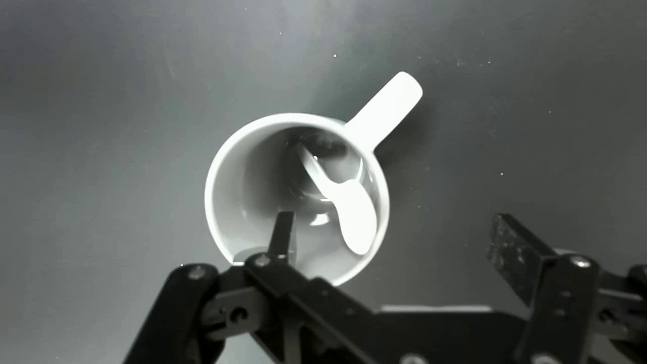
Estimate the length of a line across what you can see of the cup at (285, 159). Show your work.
Actual span: about 7.3 cm
Endpoints: (224, 143), (386, 186)
Apparent span = sqrt((386 - 224)^2 + (186 - 143)^2) = 168 px
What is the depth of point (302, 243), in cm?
23.1
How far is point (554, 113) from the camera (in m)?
0.267
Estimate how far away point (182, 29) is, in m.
0.285
